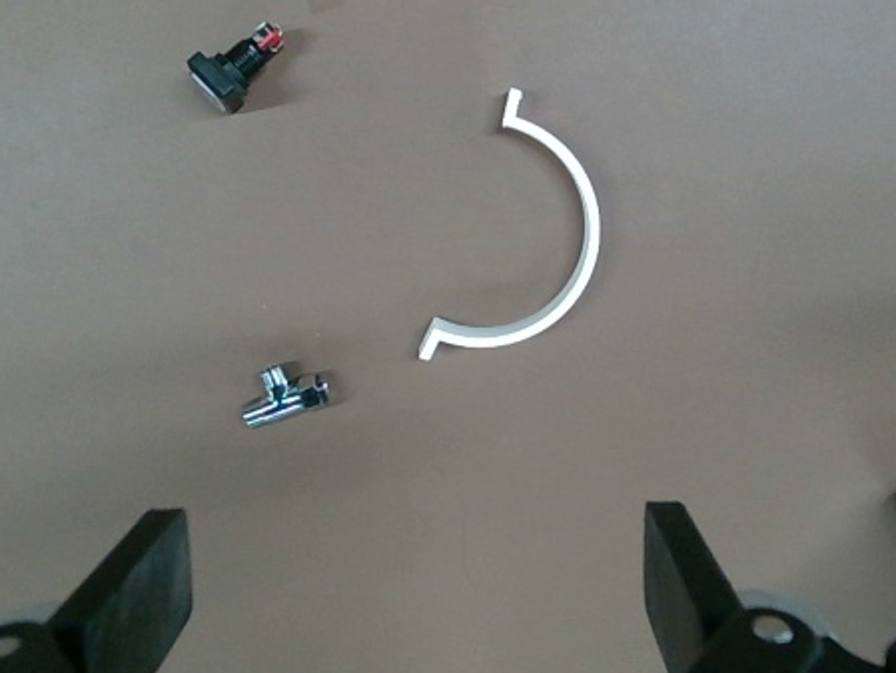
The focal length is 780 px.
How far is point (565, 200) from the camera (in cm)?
54.2
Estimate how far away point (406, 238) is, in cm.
54.5
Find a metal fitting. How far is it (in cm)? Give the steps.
Location: (288, 400)
Edge pixels: (250, 401), (324, 378)
Size in the image = √((324 - 250)² + (401 - 378)²) = 77 px
Physical size ≈ 5.8 cm
Depth = focal length × physical size / size in the image = 780 × 5.8 / 77 = 58.8 cm
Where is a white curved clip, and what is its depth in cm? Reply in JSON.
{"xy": [444, 330], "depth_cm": 53.1}
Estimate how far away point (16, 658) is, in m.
0.101
